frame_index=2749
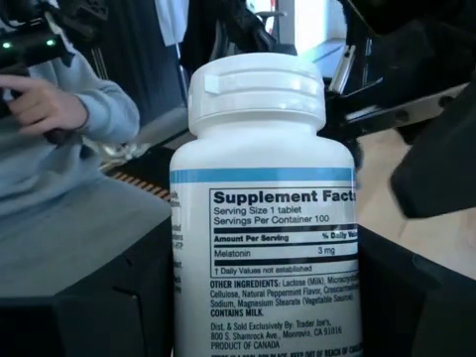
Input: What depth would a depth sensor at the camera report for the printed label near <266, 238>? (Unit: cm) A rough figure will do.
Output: 7 cm
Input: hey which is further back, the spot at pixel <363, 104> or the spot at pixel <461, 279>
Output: the spot at pixel <363, 104>
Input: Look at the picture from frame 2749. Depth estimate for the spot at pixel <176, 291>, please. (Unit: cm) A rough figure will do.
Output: 8 cm
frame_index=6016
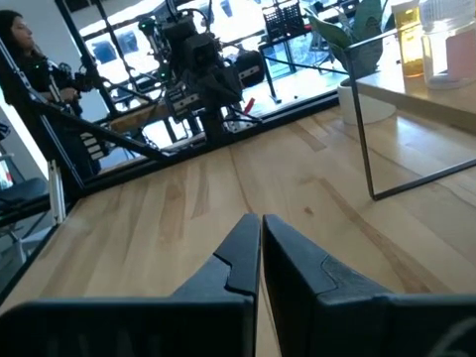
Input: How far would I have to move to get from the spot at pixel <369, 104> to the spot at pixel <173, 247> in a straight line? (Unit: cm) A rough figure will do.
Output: 41 cm
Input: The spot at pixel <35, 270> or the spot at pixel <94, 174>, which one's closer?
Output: the spot at pixel <35, 270>
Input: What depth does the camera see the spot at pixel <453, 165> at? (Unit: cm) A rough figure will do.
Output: 38 cm
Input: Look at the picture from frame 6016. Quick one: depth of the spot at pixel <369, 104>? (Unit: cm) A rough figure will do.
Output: 57 cm
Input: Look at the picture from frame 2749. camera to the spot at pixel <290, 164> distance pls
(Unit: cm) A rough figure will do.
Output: 7 cm
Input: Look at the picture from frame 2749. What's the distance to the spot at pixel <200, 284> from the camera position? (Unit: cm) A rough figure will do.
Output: 7 cm
